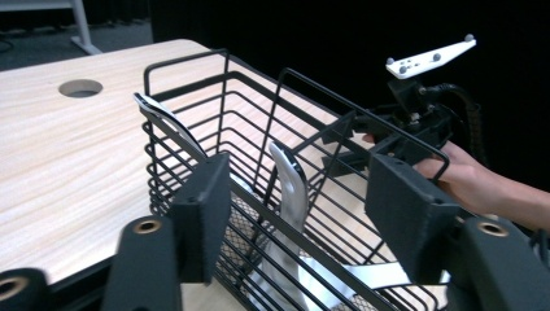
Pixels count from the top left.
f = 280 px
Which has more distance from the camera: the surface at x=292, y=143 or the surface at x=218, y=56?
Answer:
The surface at x=218, y=56.
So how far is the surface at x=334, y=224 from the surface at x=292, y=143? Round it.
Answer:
About 13 cm.
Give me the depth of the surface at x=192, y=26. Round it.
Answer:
About 152 cm.
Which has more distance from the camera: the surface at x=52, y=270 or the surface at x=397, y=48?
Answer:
The surface at x=397, y=48.
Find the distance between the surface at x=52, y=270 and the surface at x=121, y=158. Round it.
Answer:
About 12 cm.
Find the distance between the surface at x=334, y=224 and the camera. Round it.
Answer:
About 29 cm.
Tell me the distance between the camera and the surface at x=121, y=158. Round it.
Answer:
About 30 cm.
